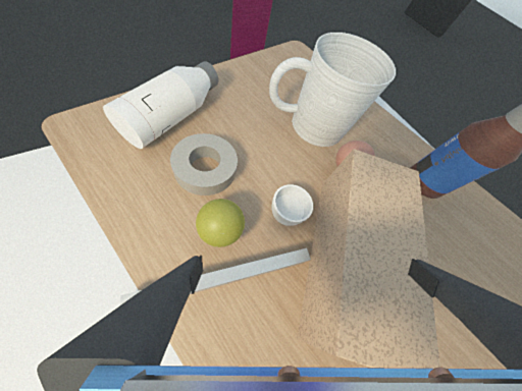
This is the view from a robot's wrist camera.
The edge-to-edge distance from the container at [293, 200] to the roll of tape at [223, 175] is 4.7 centimetres.
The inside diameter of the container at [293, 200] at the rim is 3.8 centimetres.
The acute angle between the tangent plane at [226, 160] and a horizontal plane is 0 degrees.
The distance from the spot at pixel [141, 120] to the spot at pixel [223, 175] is 9.2 centimetres.
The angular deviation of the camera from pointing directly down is 29 degrees.
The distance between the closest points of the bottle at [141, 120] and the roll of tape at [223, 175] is 2.3 centimetres.
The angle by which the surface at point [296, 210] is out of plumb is 90 degrees.
